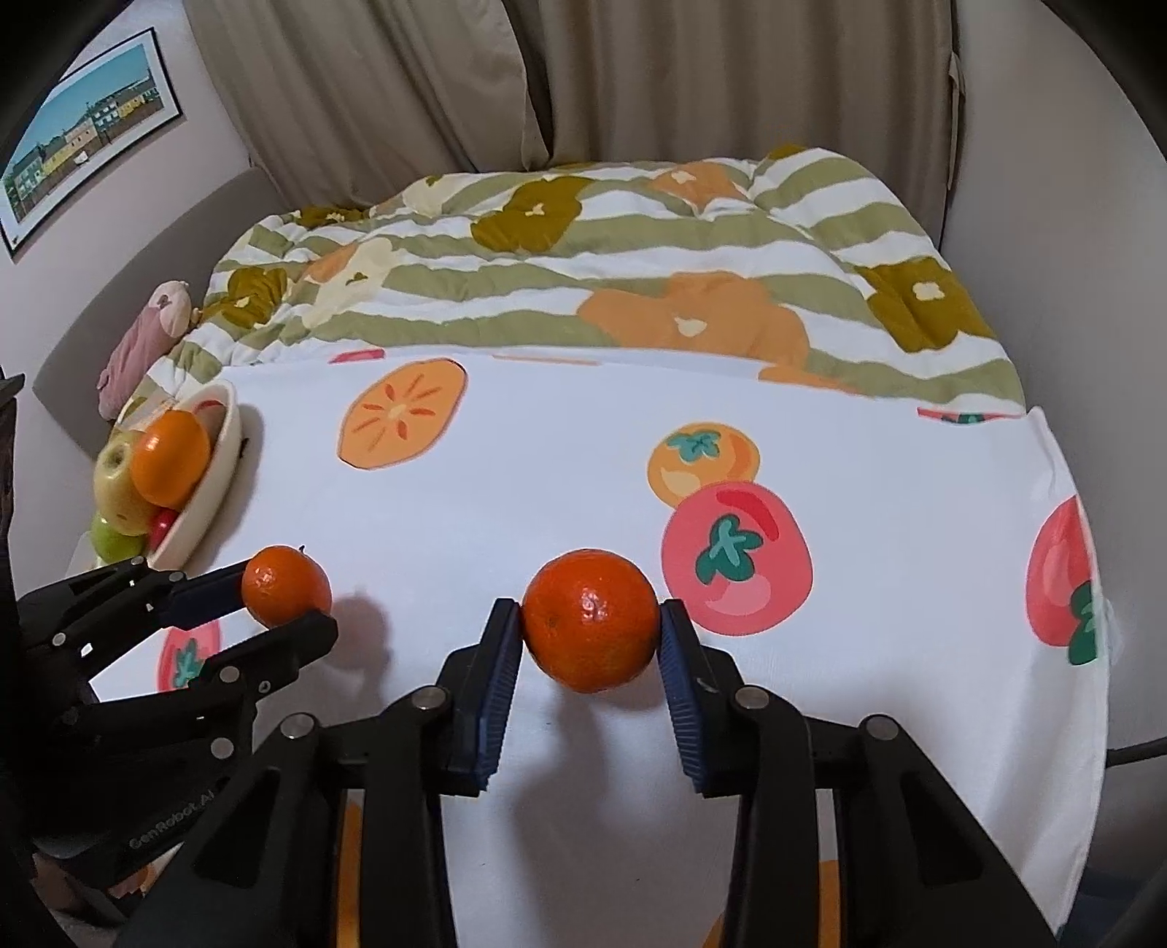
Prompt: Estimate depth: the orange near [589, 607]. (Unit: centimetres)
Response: 10.5 cm

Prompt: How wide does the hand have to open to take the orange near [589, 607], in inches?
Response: 1.4 in

